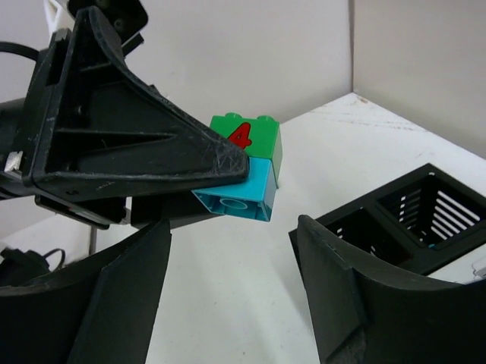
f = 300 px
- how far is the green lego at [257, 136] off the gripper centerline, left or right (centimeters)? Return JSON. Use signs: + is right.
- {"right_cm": 1.1}
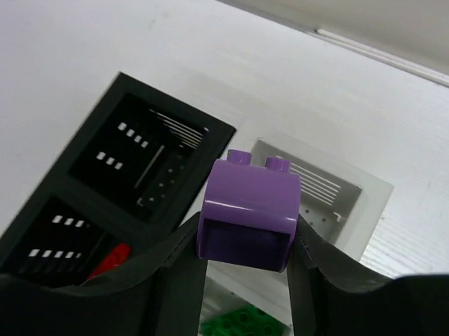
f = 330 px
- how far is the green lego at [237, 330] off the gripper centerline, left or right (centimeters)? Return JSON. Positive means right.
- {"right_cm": -1.2}
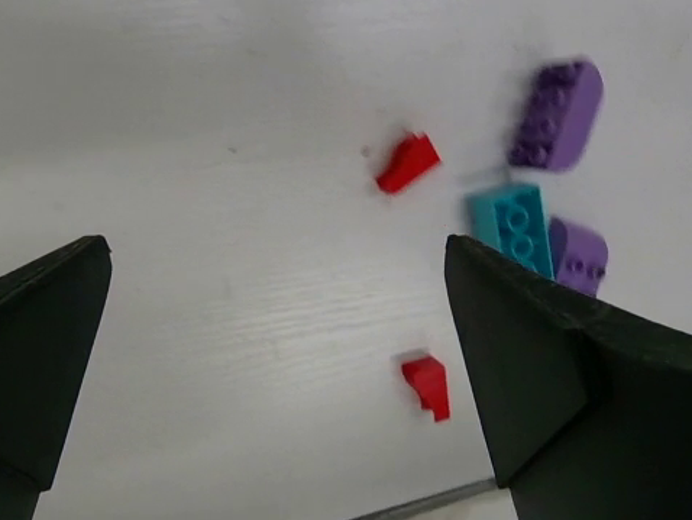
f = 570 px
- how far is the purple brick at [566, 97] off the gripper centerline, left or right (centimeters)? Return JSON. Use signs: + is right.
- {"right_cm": 15.1}
